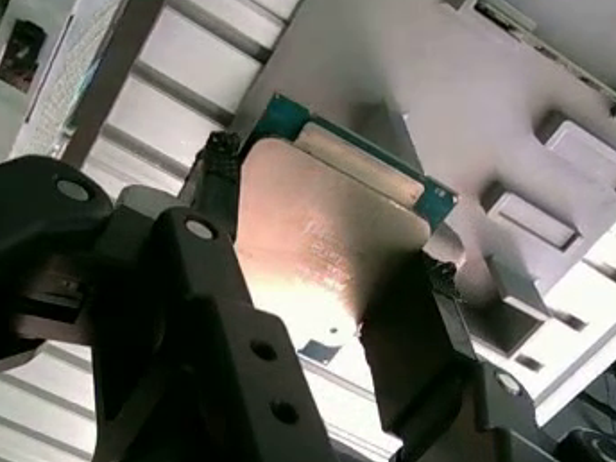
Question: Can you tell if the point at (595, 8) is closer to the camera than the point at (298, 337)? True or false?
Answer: False.

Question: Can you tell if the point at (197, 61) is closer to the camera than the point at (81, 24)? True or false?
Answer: False.

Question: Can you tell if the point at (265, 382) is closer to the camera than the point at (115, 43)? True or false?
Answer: True.

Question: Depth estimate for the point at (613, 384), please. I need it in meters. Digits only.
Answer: 1.429

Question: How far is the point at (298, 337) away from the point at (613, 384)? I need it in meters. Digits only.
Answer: 1.435

